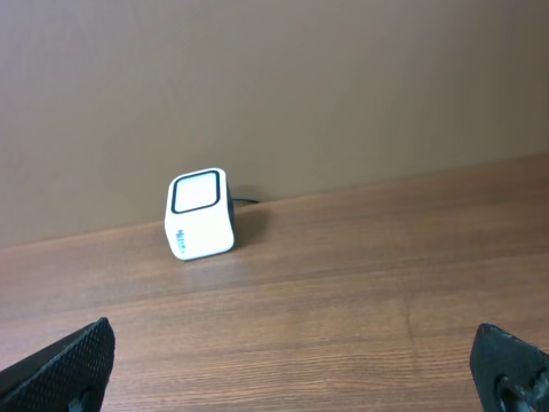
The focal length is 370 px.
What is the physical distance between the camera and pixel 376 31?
51.7cm

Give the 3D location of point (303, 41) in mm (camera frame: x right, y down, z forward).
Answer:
(43, -237, 532)

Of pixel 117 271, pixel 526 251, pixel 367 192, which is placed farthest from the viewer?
pixel 367 192

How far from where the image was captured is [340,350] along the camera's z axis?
1.053ft

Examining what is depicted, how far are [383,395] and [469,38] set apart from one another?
489 millimetres

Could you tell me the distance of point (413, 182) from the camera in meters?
0.583

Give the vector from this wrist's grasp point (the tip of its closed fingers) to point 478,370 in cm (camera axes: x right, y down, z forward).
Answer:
(4.6, 0.6, -0.6)

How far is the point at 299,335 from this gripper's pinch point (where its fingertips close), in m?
0.270

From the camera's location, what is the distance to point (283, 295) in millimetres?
408

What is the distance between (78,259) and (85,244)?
5.2cm

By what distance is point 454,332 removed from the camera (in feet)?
1.012

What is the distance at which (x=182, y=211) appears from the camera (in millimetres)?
522

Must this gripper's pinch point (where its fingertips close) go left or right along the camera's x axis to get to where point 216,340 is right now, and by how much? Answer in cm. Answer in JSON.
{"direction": "left", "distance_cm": 6.1}

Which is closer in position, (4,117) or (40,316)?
(40,316)

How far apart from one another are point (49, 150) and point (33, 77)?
4.67 inches

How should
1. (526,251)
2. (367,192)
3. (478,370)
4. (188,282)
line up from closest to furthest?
(478,370) < (526,251) < (188,282) < (367,192)

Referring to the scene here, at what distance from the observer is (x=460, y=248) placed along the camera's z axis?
0.407 m

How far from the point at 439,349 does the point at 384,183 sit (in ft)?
1.133

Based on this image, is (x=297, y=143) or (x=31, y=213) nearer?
(x=297, y=143)

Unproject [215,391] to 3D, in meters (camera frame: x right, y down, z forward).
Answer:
(-0.049, 0.157, 0.315)

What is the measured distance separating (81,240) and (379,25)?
609mm

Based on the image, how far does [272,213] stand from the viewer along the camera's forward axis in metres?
0.602

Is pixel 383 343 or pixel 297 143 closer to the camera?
pixel 383 343

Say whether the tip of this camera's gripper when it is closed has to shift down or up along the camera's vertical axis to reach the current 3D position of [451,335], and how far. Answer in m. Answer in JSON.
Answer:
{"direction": "down", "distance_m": 0.075}

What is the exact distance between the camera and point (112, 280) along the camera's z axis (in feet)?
1.730

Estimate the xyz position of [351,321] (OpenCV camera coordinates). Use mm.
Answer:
(74, 109, 350)

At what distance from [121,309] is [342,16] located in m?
0.484
